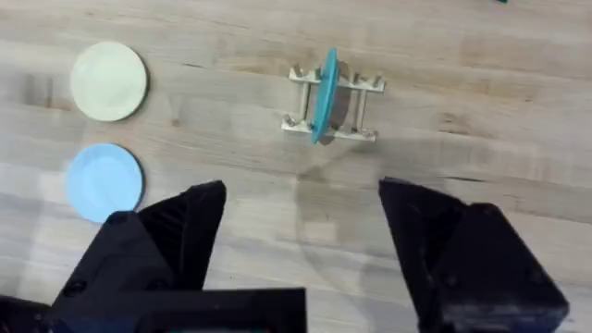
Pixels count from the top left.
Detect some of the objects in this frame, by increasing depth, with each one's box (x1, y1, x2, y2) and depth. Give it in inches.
- light blue plate: [311, 48, 339, 143], 14.1 in
- light blue plate: [67, 143, 143, 224], 19.3 in
- cream plate: [70, 42, 147, 121], 19.4 in

